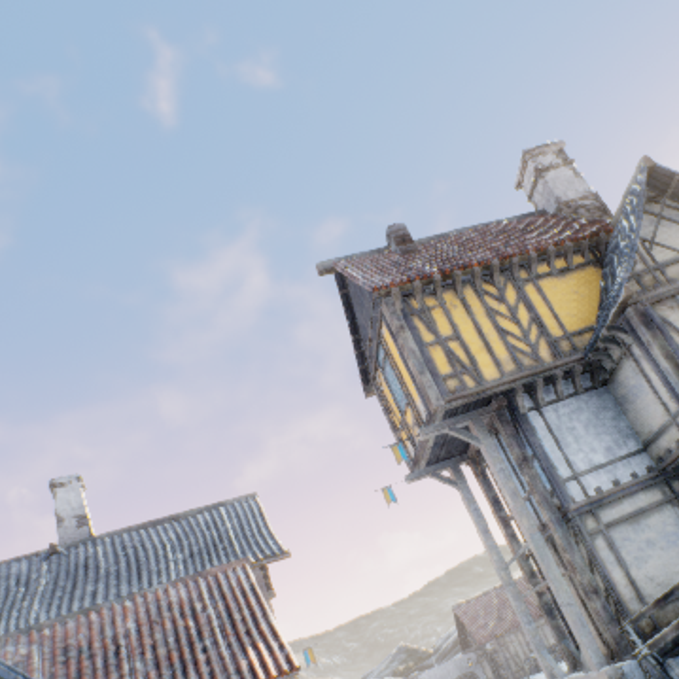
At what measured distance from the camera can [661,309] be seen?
1183 cm

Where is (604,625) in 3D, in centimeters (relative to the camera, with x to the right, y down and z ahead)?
(521, 562, 1072)

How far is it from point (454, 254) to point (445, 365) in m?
3.84

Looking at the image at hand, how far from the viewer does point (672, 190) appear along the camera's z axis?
1322 centimetres

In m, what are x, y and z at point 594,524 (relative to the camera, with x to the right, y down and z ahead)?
(5.34, 3.87, 11.62)

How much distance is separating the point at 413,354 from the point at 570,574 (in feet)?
19.8

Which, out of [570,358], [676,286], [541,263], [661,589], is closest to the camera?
[661,589]

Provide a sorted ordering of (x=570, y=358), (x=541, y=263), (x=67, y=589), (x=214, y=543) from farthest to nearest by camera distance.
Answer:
1. (x=214, y=543)
2. (x=67, y=589)
3. (x=541, y=263)
4. (x=570, y=358)

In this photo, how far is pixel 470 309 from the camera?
1392cm

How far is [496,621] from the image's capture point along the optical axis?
123ft

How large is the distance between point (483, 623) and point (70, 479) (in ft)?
94.6

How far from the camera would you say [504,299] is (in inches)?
556

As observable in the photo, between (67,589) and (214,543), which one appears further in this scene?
(214,543)

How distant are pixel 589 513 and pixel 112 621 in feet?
33.7

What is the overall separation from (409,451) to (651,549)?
6309 millimetres

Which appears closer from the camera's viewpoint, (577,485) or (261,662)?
(261,662)

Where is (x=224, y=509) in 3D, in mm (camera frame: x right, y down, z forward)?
(-3709, 5772, 20480)

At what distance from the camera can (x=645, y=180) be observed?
12874 millimetres

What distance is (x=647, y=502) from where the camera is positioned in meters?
11.9

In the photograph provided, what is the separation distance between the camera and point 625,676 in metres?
9.85

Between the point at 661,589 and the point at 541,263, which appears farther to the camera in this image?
the point at 541,263

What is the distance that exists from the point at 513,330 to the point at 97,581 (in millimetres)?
13412

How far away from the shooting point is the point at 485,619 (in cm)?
3802
